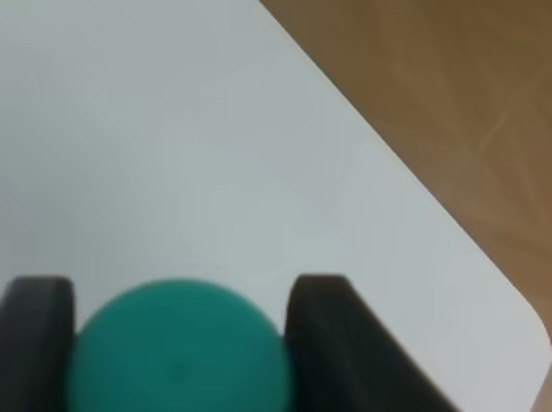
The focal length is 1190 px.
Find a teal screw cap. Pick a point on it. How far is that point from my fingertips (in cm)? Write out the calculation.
Where the fingertips would meet: pixel (178, 363), depth ≈ 12.4 cm
Teal screw cap: pixel (181, 375), depth ≈ 10.5 cm
Ahead = object depth - fingertip depth = 10.5 - 12.4 = -1.9 cm
Right of the fingertips ≈ 0.0 cm
Down from the fingertips ≈ -0.3 cm
Distance = √(ahead² + right² + down²) = √((-1.9)² + 0.0² + (-0.3)²) = 1.9 cm
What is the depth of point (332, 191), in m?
0.590
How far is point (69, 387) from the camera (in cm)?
10.6
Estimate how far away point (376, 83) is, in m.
2.354
